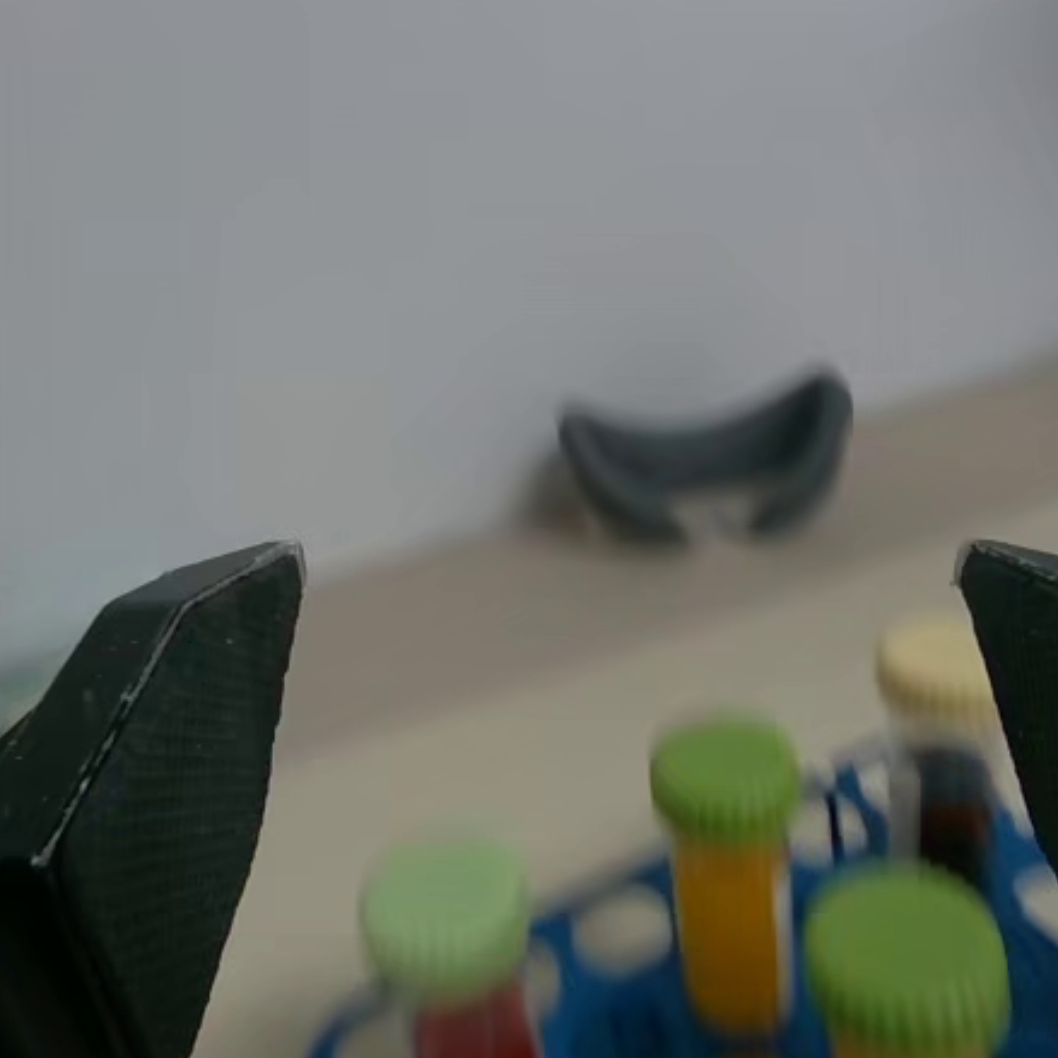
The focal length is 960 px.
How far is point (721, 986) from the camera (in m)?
0.222
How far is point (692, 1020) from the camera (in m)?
0.232
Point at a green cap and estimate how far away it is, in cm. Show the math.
Position in the image: (907, 953)
Endpoints: (806, 957), (1003, 957)
Apparent span = 1003 - 806 = 197 px
Real span ≈ 3.2 cm
Distance from the camera = focal length × real span / apparent span = 960 × 3.2 / 197 = 15.6 cm
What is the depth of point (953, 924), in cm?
16.4
